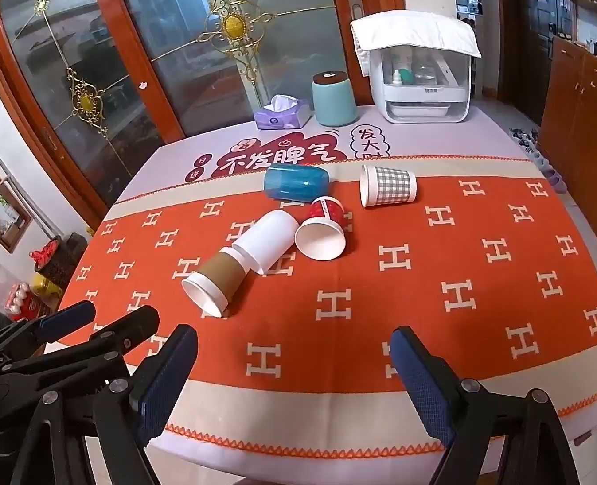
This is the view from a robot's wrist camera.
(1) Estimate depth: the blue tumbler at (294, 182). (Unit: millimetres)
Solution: ~480 mm
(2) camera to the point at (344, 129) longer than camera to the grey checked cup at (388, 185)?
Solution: Yes
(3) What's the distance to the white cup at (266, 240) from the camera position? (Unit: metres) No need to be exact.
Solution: ~0.40 m
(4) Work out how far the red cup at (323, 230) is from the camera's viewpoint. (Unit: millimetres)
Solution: ~390 mm
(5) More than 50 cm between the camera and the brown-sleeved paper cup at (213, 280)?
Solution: No
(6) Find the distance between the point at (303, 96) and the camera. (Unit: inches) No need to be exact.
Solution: ~33 in
